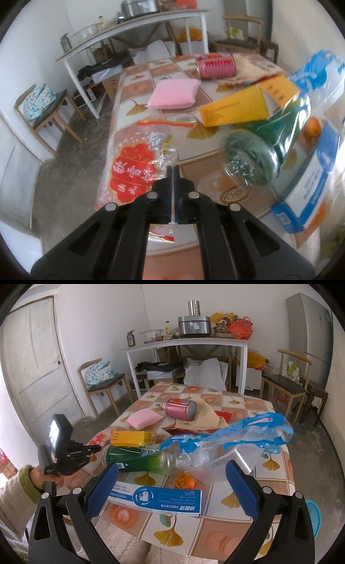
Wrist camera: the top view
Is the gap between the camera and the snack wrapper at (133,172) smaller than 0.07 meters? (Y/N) N
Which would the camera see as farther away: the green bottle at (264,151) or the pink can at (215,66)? the pink can
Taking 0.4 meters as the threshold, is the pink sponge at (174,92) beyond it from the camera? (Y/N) N
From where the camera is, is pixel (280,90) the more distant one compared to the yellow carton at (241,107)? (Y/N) N
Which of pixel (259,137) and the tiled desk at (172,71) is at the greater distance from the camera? the tiled desk at (172,71)
